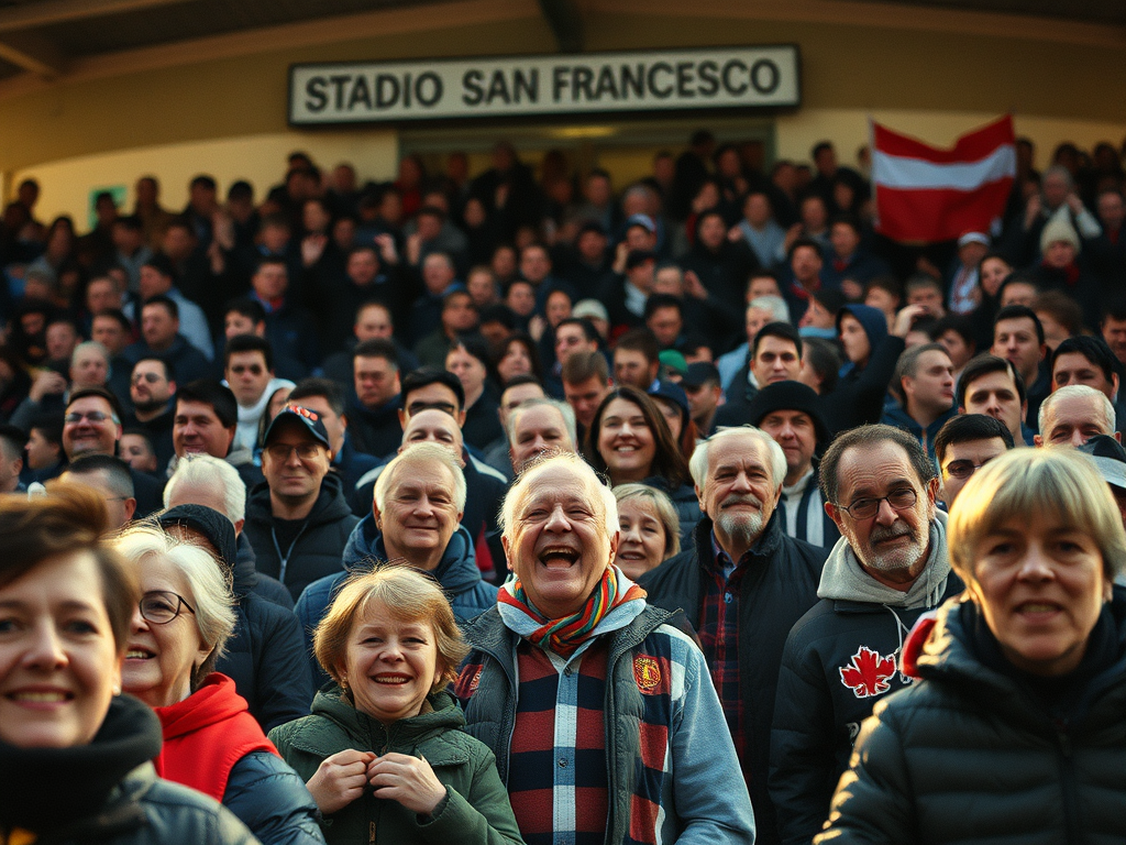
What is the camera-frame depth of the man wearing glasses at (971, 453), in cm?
398.6
